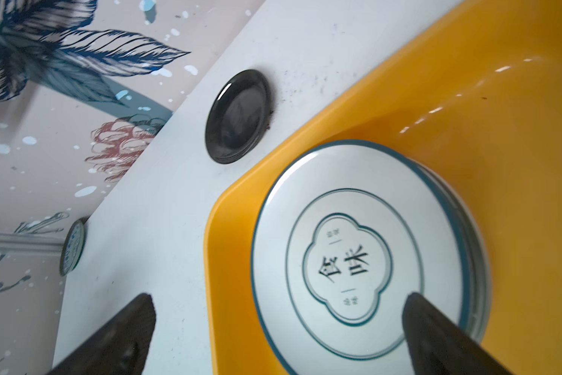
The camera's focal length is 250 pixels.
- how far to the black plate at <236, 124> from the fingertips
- The fingertips are 34.8 cm from the black plate at <236, 124>.
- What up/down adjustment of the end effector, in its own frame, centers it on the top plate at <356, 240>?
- The up/down offset of the top plate at <356, 240> from the tool axis, in gripper coordinates, is 5.7 cm down.
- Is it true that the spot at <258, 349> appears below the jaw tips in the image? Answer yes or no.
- Yes.
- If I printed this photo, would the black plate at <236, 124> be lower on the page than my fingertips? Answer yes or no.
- No.
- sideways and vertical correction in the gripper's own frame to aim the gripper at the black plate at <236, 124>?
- To line the gripper up with the black plate at <236, 124> in its own frame, it should move 6.6 cm left and 5.1 cm down.
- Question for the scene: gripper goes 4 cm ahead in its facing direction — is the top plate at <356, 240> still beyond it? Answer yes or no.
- Yes.
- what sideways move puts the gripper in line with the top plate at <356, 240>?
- 6.4 cm right, more or less.
